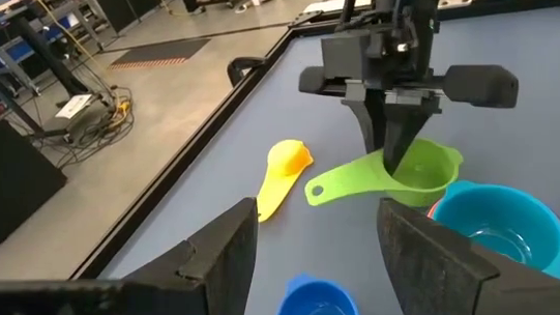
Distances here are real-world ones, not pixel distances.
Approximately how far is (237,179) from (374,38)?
0.25 metres

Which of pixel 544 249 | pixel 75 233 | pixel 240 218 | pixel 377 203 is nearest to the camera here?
pixel 240 218

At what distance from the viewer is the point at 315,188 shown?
0.982 ft

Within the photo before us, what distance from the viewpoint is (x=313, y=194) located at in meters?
0.30

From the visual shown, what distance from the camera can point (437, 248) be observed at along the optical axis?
0.07m

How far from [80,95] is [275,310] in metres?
3.70

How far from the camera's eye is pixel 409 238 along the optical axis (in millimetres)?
82

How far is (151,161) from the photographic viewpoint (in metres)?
2.25

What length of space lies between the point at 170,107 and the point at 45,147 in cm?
126.9

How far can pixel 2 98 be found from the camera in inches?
112.17

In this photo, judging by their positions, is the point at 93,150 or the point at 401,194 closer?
the point at 401,194

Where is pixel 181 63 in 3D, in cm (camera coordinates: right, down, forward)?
(-100.0, -95.5, 341.8)

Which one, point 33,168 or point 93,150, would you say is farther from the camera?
point 93,150

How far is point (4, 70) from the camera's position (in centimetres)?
377.3

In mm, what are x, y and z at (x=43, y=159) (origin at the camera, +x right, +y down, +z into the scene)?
(-1605, 10, 2298)

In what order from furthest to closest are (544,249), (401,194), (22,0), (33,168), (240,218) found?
(22,0), (33,168), (401,194), (544,249), (240,218)

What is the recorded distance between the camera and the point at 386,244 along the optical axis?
0.315 feet

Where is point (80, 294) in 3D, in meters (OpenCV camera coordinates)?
(-0.021, 0.014, 0.036)

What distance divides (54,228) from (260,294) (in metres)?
2.25

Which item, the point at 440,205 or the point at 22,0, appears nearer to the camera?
the point at 440,205

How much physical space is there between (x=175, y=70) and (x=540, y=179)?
341.1 centimetres

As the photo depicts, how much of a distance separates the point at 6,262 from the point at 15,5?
1989mm

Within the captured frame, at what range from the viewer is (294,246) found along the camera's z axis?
32.2cm
